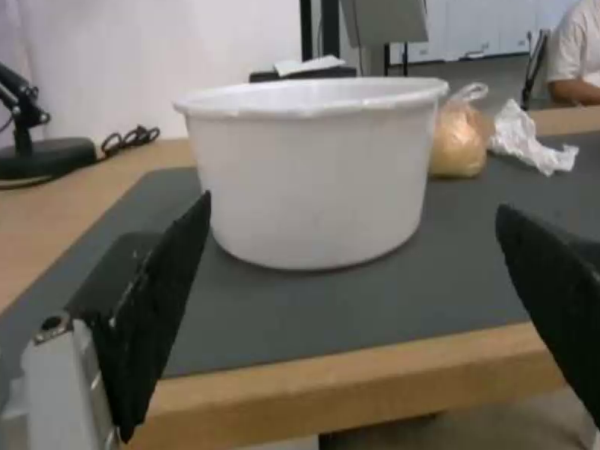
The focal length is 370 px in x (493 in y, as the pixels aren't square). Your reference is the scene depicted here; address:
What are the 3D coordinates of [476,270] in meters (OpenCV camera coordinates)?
(0.131, 0.025, 0.265)

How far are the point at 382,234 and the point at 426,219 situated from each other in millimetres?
93

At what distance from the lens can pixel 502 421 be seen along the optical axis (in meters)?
1.181

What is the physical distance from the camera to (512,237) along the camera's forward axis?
11.3cm

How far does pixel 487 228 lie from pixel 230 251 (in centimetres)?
22.6

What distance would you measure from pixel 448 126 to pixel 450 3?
2820mm

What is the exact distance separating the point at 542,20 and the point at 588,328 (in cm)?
363.0

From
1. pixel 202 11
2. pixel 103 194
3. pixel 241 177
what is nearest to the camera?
pixel 241 177

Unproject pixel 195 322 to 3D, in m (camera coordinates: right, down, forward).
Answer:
(-0.066, 0.047, 0.244)

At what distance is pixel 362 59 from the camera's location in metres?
2.733

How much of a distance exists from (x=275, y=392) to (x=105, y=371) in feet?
0.402

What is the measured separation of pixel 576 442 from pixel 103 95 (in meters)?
1.487

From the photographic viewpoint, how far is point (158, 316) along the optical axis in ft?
0.314

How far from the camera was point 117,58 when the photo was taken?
78.2 centimetres

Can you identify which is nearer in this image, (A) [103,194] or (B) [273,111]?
(B) [273,111]

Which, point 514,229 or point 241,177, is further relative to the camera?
point 241,177

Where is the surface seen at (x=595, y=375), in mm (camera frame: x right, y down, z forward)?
(68, 26, 81)

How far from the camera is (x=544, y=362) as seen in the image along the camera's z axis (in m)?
0.196

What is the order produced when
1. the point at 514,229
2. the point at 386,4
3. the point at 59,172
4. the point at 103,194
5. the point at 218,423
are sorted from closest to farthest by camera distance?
the point at 514,229 → the point at 218,423 → the point at 103,194 → the point at 59,172 → the point at 386,4

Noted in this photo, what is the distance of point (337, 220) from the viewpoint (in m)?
0.263

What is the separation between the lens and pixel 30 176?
1.945 feet

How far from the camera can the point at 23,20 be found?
2.478 ft

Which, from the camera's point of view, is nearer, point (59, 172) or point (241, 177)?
point (241, 177)
